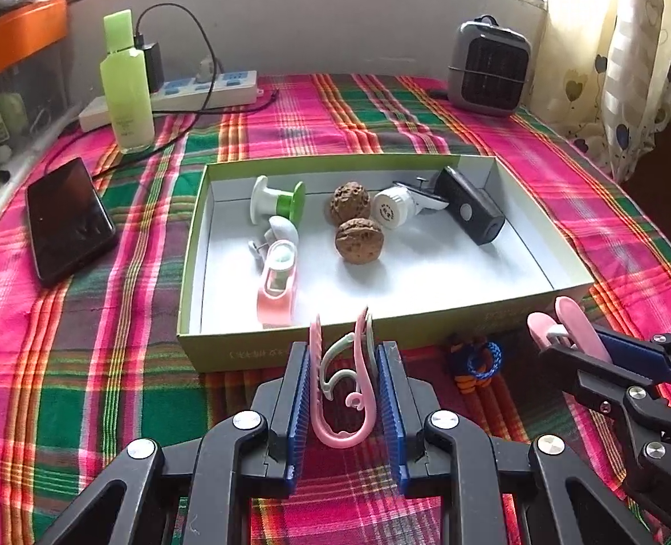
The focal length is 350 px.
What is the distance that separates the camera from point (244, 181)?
0.251 m

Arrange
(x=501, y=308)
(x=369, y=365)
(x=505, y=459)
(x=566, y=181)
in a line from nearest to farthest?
(x=505, y=459) < (x=369, y=365) < (x=501, y=308) < (x=566, y=181)

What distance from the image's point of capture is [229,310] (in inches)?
7.67

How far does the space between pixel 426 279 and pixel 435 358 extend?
57 mm

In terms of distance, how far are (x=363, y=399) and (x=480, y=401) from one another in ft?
0.305

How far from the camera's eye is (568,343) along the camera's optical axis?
0.124 metres

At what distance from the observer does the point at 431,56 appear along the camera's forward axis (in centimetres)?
56.9

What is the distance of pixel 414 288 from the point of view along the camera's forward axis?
0.705ft

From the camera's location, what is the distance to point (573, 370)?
0.367 feet

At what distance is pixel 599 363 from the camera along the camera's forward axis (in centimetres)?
10.2

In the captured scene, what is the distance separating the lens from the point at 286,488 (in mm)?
68

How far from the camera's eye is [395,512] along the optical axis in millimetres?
130

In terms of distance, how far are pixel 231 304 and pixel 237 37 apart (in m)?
0.515

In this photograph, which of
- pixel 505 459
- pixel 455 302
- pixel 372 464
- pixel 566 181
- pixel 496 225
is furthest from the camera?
pixel 566 181

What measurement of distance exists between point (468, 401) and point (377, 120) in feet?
1.079

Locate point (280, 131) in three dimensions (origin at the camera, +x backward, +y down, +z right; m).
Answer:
(-0.334, -0.143, -0.057)

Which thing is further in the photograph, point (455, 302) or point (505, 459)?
point (455, 302)

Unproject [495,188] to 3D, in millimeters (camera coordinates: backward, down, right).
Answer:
(-277, -72, 139)

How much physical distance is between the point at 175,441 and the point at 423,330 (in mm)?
136

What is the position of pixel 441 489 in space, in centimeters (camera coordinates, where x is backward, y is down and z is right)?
(-6.5, 4.9, 2.3)

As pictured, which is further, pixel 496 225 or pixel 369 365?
pixel 496 225

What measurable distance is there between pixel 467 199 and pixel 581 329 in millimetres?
149

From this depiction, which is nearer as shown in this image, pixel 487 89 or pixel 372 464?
pixel 372 464
